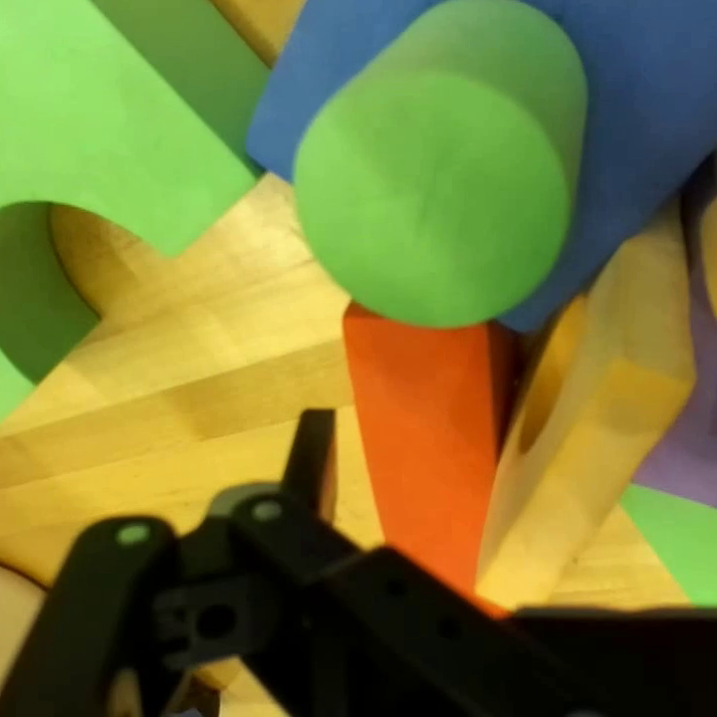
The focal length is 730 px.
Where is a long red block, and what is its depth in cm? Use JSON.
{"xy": [432, 374], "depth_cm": 18.1}
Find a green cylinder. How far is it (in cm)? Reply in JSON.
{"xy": [437, 160], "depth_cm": 9.4}
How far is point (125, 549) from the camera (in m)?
0.101
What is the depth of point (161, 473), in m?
0.301
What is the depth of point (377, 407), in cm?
19.2
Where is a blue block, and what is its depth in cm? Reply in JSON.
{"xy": [685, 58], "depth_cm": 12.0}
